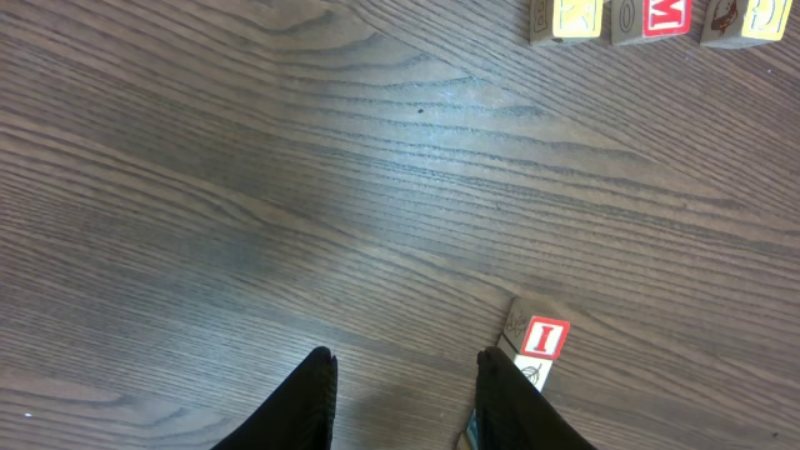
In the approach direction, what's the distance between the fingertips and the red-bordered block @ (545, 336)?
About 14.6cm, forward only.
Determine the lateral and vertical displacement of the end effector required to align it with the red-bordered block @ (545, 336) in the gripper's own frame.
Shift 9.9cm right and 11.9cm down.
